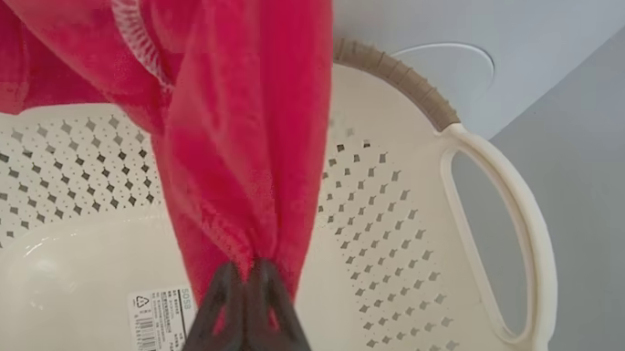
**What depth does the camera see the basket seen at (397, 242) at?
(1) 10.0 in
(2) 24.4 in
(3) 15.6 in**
(1) 10.0 in

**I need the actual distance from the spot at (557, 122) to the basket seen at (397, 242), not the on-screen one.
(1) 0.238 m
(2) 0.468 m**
(1) 0.238 m

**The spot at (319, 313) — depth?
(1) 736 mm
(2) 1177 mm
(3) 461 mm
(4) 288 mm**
(4) 288 mm

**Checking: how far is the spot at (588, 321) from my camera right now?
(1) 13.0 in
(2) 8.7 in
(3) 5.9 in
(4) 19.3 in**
(1) 13.0 in

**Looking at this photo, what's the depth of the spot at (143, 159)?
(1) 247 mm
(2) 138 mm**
(1) 247 mm

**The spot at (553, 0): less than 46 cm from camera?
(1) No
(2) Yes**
(2) Yes

